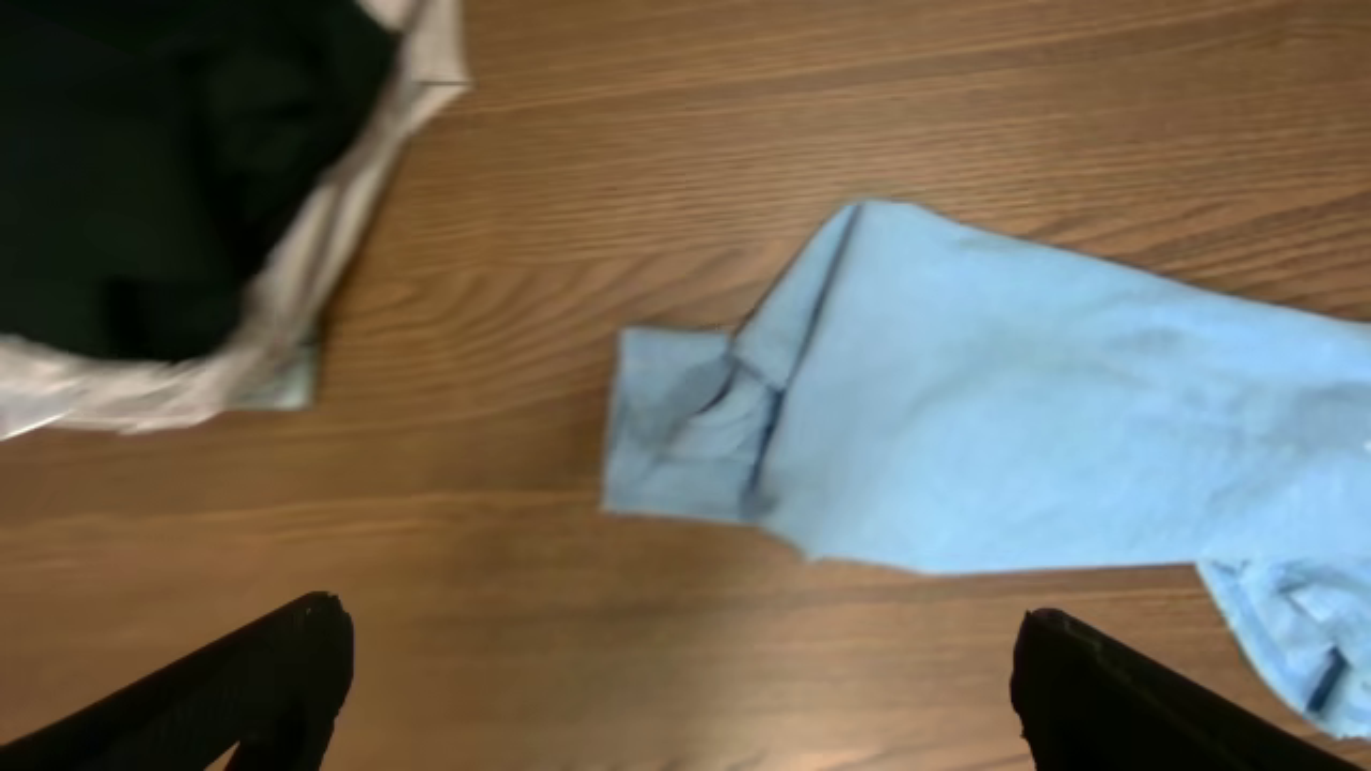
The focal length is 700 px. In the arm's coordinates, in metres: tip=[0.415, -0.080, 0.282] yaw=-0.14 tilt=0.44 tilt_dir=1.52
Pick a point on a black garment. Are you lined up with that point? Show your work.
Black garment: pixel (187, 106)
Going straight down, the gripper lands at: (706, 446)
Gap right in the picture ≈ -0.208 m
Gap up in the picture ≈ 0.140 m
Picture right, in the arm's axes = (cos(yaw), sin(yaw)) = (cos(-0.14), sin(-0.14)) = (0.990, -0.140)
Picture up, in the arm's axes = (-sin(yaw), cos(yaw)) = (0.140, 0.990)
Move = gap right · picture right + gap up · picture up = -0.208 · (0.990, -0.140) + 0.140 · (0.140, 0.990) = (-0.186, 0.168) m
Goal = tip + move = (0.415, -0.080) + (-0.186, 0.168) = (0.229, 0.088) m
Distance to move = √((-0.186)² + 0.168²) = 0.251 m
Lined up (within 0.02 m)? 0.251 ≥ 0.02, so no
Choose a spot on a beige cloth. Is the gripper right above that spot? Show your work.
Beige cloth: pixel (65, 388)
Going straight down, the gripper lands at: (706, 446)
Gap right in the picture ≈ -0.309 m
Gap up in the picture ≈ 0.026 m
Picture right, in the arm's axes = (cos(yaw), sin(yaw)) = (cos(-0.14), sin(-0.14)) = (0.990, -0.140)
Picture up, in the arm's axes = (-sin(yaw), cos(yaw)) = (0.140, 0.990)
Move = gap right · picture right + gap up · picture up = -0.309 · (0.990, -0.140) + 0.026 · (0.140, 0.990) = (-0.302, 0.069) m
Goal = tip + move = (0.415, -0.080) + (-0.302, 0.069) = (0.113, -0.011) m
Distance to move = √((-0.302)² + 0.069²) = 0.310 m
Lined up (within 0.02 m)? 0.310 ≥ 0.02, so no
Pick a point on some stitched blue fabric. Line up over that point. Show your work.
Stitched blue fabric: pixel (982, 405)
Going straight down, the gripper lands at: (706, 446)
Gap right in the picture ≈ 0.148 m
Gap up in the picture ≈ 0.022 m
Picture right, in the arm's axes = (cos(yaw), sin(yaw)) = (cos(-0.14), sin(-0.14)) = (0.990, -0.140)
Picture up, in the arm's axes = (-sin(yaw), cos(yaw)) = (0.140, 0.990)
Move = gap right · picture right + gap up · picture up = 0.148 · (0.990, -0.140) + 0.022 · (0.140, 0.990) = (0.150, 0.001) m
Goal = tip + move = (0.415, -0.080) + (0.150, 0.001) = (0.565, -0.079) m
Distance to move = √(0.150² + 0.001²) = 0.150 m
Lined up already (within 0.02 m)? 0.150 ≥ 0.02, so no
